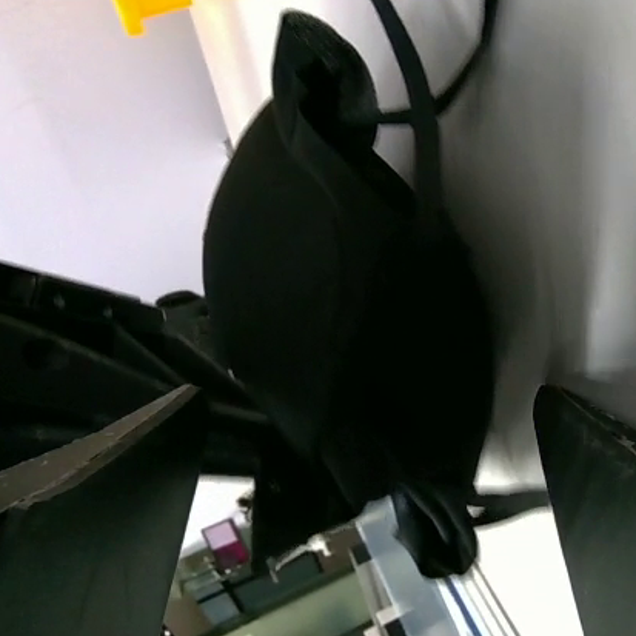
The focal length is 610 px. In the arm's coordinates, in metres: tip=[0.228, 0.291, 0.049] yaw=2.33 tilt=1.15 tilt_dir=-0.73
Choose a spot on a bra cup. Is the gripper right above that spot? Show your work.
Bra cup: at (341, 296)
Going straight down, the gripper lands at: (509, 342)
Error right in the picture ≈ -0.002 m
Error up in the picture ≈ 0.042 m
Picture right, in the arm's axes = (cos(yaw), sin(yaw)) = (cos(2.33), sin(2.33)) = (-0.688, 0.725)
Picture up, in the arm's axes = (-sin(yaw), cos(yaw)) = (-0.725, -0.688)
Move = error right × picture right + error up × picture up = -0.002 × (-0.688, 0.725) + 0.042 × (-0.725, -0.688) = (-0.029, -0.030) m
New position = tip + move = (0.228, 0.291) + (-0.029, -0.030) = (0.199, 0.261) m
Length of the move = √((-0.029)² + (-0.030)²) = 0.042 m
Lined up (within 0.02 m)? 0.042 ≥ 0.02, so no
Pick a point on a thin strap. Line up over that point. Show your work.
Thin strap: at (402, 48)
Going straight down, the gripper lands at: (509, 342)
Error right in the picture ≈ -0.046 m
Error up in the picture ≈ 0.060 m
Picture right, in the arm's axes = (cos(yaw), sin(yaw)) = (cos(2.33), sin(2.33)) = (-0.688, 0.725)
Picture up, in the arm's axes = (-sin(yaw), cos(yaw)) = (-0.725, -0.688)
Move = error right × picture right + error up × picture up = -0.046 × (-0.688, 0.725) + 0.060 × (-0.725, -0.688) = (-0.012, -0.075) m
New position = tip + move = (0.228, 0.291) + (-0.012, -0.075) = (0.216, 0.216) m
Length of the move = √((-0.012)² + (-0.075)²) = 0.076 m
Already lined up (within 0.02 m)? 0.076 ≥ 0.02, so no
